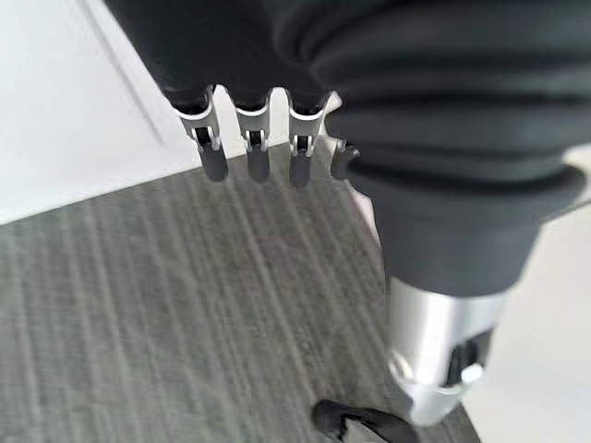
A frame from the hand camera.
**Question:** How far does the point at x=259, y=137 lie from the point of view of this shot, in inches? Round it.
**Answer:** The camera is 6 in from the point at x=259, y=137.

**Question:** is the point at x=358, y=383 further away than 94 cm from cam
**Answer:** Nope.

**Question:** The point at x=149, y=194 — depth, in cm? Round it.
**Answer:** 63 cm.

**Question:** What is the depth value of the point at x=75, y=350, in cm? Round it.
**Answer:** Depth: 52 cm.

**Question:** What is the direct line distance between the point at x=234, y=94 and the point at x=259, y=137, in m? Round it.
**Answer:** Around 0.04 m, point to point.

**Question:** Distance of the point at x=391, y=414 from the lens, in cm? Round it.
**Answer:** 55 cm from the camera.

